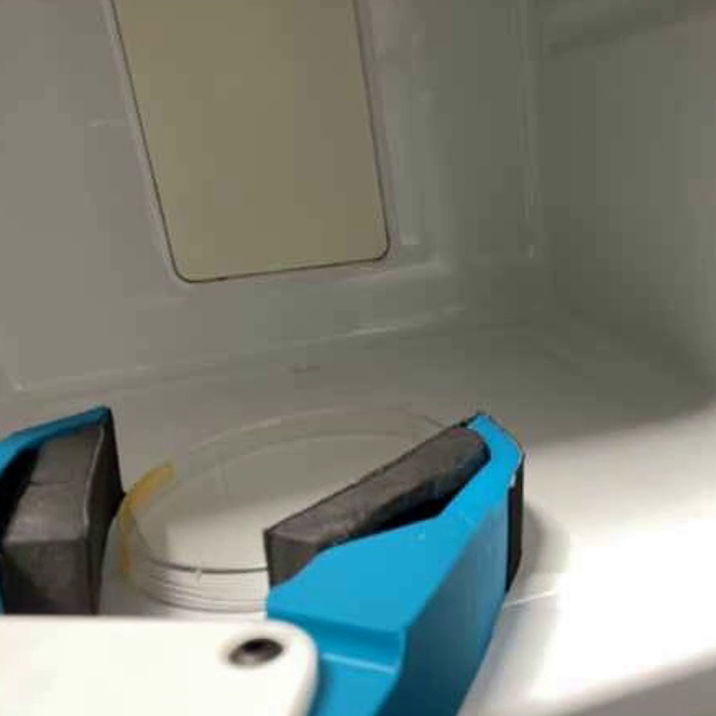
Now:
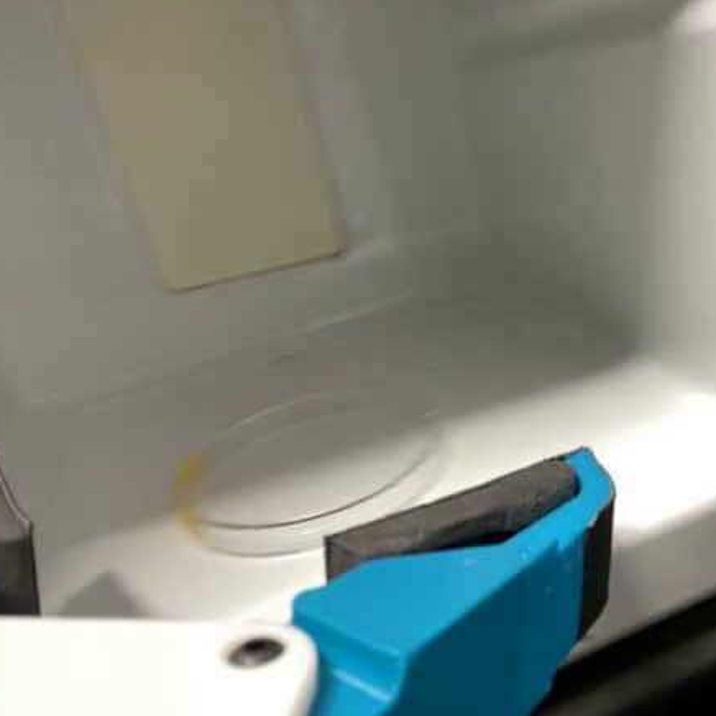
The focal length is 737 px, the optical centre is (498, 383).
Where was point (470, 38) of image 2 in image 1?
out of view
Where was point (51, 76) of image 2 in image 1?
out of view
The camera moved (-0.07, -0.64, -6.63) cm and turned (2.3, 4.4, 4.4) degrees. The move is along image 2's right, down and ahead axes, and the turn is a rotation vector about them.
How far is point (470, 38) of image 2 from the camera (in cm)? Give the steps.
In image 1: out of view, so can't triangulate
Estimated depth ≈ 39.3 cm
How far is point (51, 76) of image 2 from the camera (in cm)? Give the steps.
In image 1: out of view, so can't triangulate
Estimated depth ≈ 35.8 cm
